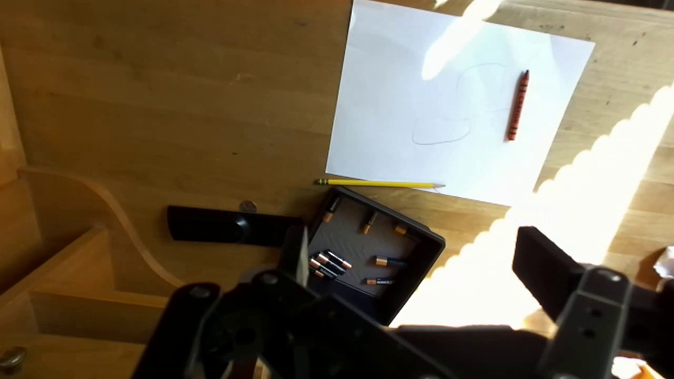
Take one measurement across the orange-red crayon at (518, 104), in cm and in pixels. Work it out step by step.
Physical span ≈ 8.6 cm
Opposite edges: (510, 140), (526, 70)
Apparent span = √((526 − 510)² + (140 − 70)²) = 72 px
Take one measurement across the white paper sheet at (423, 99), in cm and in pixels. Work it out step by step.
Physical span ≈ 28.0 cm
Opposite edges: (340, 85), (559, 124)
Apparent span = √((559 − 340)² + (124 − 85)²) = 222 px
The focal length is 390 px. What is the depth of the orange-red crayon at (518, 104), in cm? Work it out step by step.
Depth = focal length × physical span / apparent span = 390 × 8.6 / 72 = 46.6 cm
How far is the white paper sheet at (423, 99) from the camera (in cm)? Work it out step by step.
Depth = focal length × physical span / apparent span = 390 × 28.0 / 222 = 49.2 cm
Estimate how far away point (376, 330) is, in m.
0.09
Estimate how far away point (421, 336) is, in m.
0.09
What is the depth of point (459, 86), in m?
0.47
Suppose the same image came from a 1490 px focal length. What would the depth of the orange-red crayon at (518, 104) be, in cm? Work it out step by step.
Depth = focal length × physical span / apparent span = 1490 × 8.6 / 72 = 178.0 cm
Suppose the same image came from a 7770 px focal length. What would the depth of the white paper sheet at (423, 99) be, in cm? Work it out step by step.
Depth = focal length × physical span / apparent span = 7770 × 28.0 / 222 = 980.0 cm
